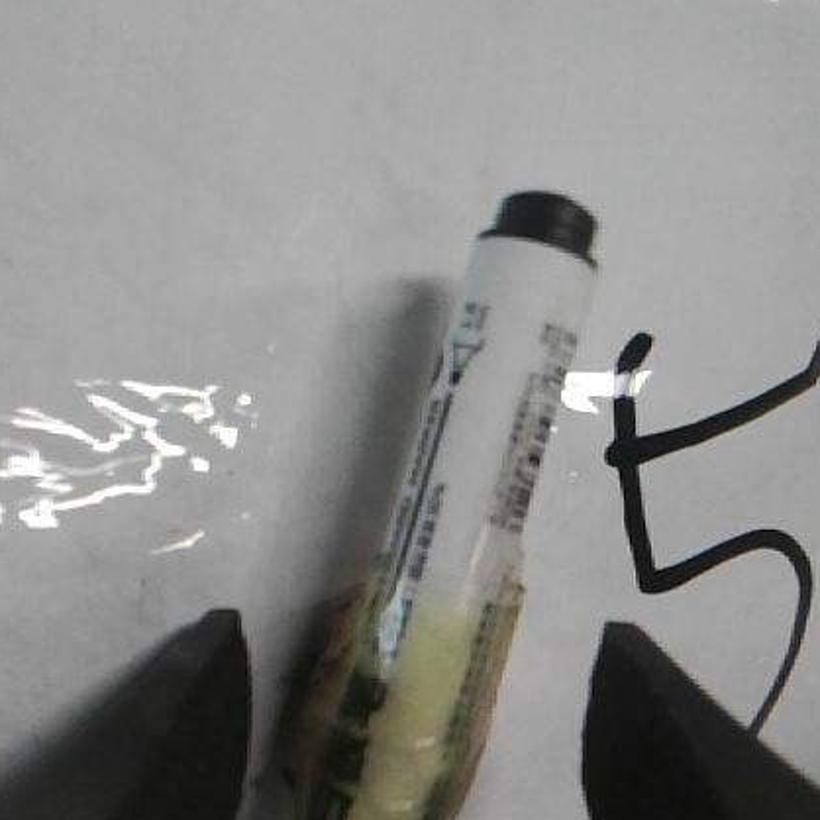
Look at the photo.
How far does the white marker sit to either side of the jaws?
right: 7 millimeters
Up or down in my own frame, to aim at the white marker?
up
